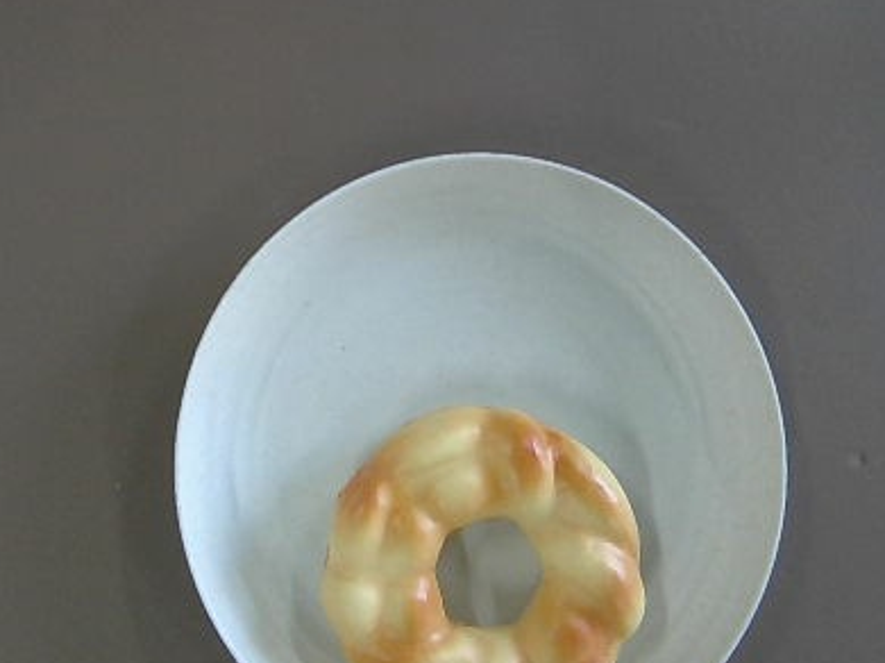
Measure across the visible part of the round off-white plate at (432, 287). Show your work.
Actual span ≈ 20.2 cm
Edge pixels: (175, 471), (786, 471)
Apparent span = 786 - 175 = 611 px
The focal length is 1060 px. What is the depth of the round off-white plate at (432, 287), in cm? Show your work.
Distance = focal length · actual span / apparent span = 1060 · 20.2 / 611 = 35.0 cm
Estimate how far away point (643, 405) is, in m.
0.368
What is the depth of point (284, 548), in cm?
35.4
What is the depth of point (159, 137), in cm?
37.2
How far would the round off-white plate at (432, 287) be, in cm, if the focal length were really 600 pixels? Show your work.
Distance = focal length · actual span / apparent span = 600 · 20.2 / 611 = 19.8 cm
